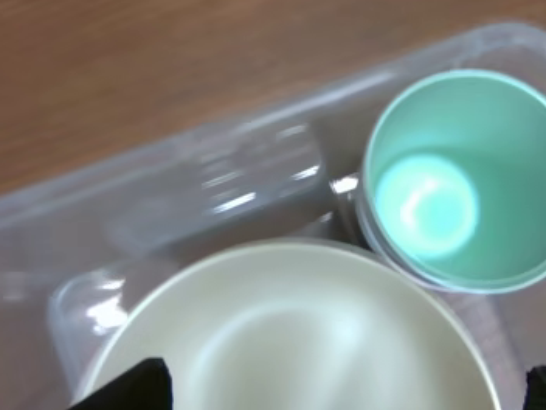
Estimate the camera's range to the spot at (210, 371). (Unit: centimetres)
25.8 centimetres.
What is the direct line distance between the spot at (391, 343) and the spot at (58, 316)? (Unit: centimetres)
19.2 centimetres.
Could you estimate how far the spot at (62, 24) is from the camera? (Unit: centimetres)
32.9 centimetres.
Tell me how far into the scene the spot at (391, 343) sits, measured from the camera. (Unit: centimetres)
23.0 centimetres.
